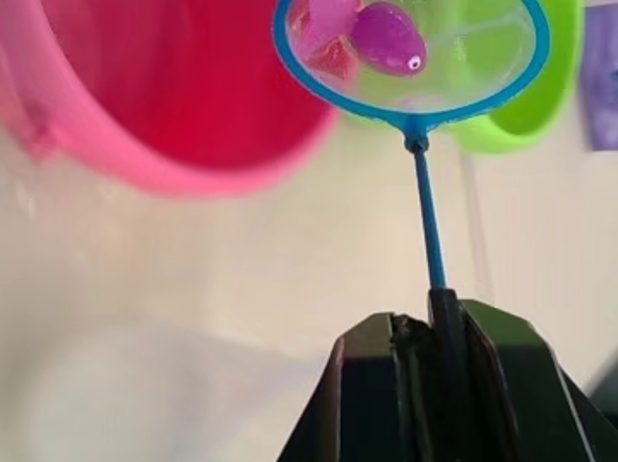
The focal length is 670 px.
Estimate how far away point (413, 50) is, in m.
0.183
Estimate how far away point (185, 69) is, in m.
0.245
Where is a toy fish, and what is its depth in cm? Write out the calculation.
Pixel: (379, 31)
Opposite edges: (309, 9), (415, 27)
Size in the image = √((415 - 309)² + (27 - 9)²) = 108 px
Actual size ≈ 3.1 cm
Depth = focal length × actual size / size in the image = 670 × 3.1 / 108 = 19.2 cm
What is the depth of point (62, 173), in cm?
22.5
